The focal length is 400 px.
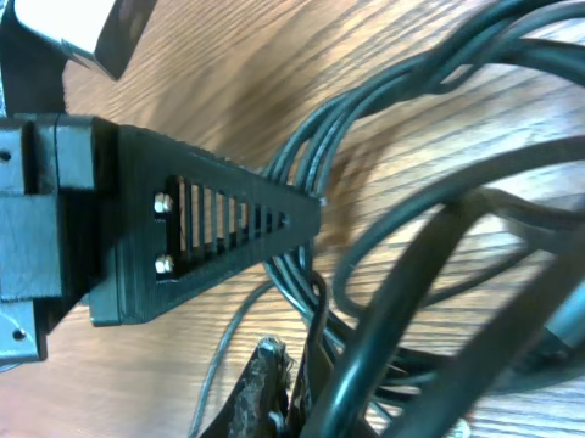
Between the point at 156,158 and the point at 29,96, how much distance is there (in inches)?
1.76

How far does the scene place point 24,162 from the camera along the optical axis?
98 mm

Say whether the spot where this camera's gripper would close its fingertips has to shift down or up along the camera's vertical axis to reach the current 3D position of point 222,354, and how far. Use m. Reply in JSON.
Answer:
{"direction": "down", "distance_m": 0.054}

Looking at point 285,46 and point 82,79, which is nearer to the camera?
point 285,46

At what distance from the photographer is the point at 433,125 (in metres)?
0.17

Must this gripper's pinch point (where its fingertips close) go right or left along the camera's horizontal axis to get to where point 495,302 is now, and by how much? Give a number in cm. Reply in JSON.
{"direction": "right", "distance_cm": 8.0}

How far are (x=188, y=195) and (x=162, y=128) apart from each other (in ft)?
0.58

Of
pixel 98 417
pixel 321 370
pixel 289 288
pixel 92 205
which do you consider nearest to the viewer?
pixel 321 370

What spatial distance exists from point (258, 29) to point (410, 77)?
0.394 feet

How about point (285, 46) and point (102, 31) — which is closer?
point (102, 31)

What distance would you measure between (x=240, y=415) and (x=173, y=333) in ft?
0.81

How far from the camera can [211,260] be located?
14.3cm

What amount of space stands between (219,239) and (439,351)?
106mm

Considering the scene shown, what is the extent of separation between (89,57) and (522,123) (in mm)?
155

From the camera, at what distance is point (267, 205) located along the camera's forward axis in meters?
0.15

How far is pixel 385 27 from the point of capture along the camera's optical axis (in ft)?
0.60

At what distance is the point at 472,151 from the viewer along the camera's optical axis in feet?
0.53

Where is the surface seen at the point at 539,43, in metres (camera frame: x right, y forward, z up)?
(0.086, 0.133, 0.061)

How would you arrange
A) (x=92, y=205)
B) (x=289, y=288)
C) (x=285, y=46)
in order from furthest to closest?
(x=285, y=46) → (x=289, y=288) → (x=92, y=205)

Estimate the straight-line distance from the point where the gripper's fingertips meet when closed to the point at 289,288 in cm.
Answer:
8.5

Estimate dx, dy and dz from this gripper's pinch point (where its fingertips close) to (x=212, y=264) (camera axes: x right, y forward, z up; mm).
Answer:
(-31, 48, 18)

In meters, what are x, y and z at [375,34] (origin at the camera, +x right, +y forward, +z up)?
(0.040, 0.187, 0.088)

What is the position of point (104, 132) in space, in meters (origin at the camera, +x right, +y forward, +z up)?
(-0.053, 0.113, 0.025)

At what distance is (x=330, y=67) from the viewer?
203mm

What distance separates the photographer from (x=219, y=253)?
0.481ft

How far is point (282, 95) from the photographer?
22.3 centimetres

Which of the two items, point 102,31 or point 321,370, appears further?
point 102,31
